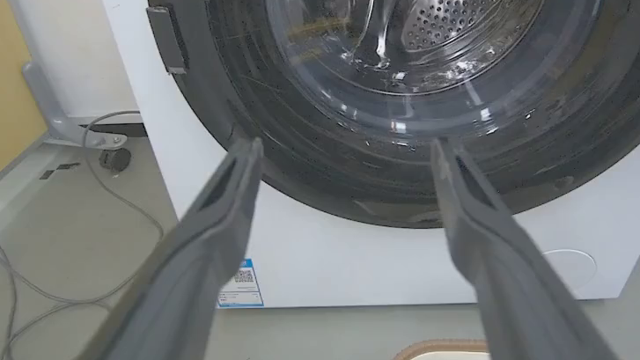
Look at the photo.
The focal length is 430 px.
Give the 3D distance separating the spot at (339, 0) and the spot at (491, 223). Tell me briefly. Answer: roughly 15.2 inches
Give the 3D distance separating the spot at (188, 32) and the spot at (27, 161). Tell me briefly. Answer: roughly 35.6 inches
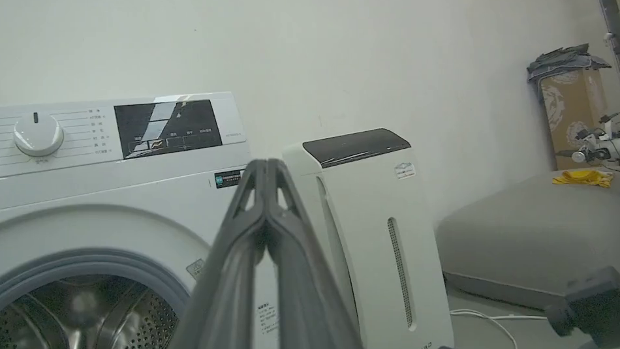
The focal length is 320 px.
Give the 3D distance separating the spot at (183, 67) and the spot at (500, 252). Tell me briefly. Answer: roughly 51.1 inches
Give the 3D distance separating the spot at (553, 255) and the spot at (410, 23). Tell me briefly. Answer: roughly 39.8 inches
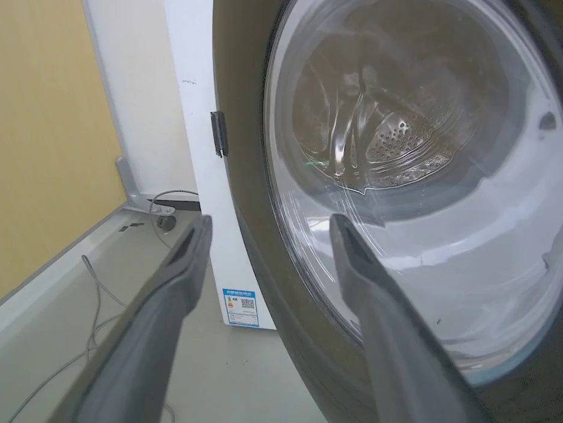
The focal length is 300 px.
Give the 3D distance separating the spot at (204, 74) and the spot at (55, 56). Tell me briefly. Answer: roughly 27.3 inches
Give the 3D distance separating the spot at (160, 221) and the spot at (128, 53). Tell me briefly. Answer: roughly 22.3 inches
